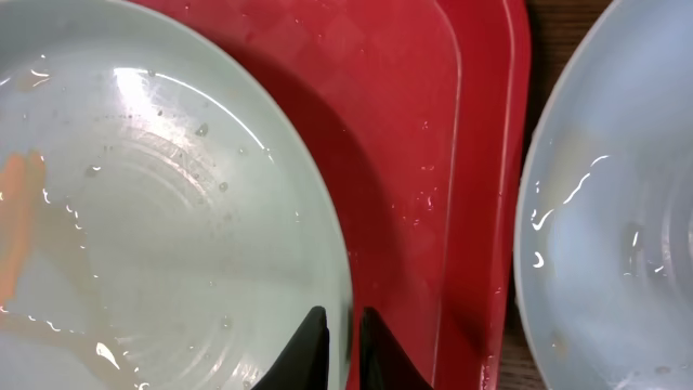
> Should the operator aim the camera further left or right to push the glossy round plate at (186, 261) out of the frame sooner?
right
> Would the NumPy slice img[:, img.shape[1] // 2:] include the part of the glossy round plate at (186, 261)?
no
